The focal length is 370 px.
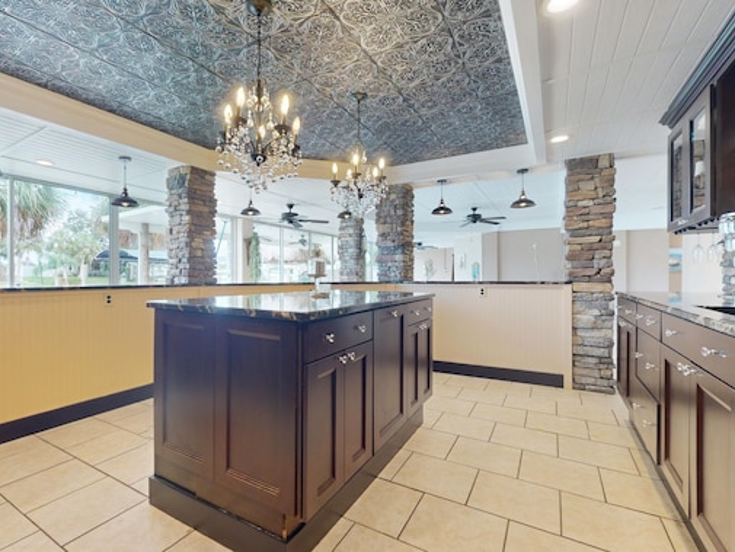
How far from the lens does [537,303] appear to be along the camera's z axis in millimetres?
3859

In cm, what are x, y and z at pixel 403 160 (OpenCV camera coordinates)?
(42, -137, 443)

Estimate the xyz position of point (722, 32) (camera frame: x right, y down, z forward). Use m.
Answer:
(1.76, -1.21, 1.94)

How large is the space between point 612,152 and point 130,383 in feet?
16.0

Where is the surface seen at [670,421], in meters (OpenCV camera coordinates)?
(1.38, 0.66, 1.76)

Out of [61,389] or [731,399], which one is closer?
[731,399]

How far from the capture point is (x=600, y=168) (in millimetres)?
3697

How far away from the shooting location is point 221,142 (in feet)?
7.22

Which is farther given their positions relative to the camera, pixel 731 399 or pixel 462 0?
pixel 462 0

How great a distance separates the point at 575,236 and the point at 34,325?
4.63 meters

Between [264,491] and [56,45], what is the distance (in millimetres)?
2795

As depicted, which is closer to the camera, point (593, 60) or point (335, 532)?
point (335, 532)

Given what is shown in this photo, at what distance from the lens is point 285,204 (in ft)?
21.0

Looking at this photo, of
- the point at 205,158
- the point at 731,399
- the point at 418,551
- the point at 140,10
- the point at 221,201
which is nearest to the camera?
the point at 731,399

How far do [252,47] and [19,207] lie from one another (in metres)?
4.67

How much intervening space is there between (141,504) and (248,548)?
26.6 inches

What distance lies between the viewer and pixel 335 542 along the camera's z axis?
153cm

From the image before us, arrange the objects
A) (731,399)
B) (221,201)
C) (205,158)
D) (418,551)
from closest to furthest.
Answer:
(731,399) → (418,551) → (205,158) → (221,201)

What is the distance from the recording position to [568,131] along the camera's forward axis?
319cm

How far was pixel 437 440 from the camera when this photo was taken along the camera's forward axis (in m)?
2.52

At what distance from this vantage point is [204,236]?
4055 millimetres

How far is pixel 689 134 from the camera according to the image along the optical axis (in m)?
2.48

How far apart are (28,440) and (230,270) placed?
18.7ft
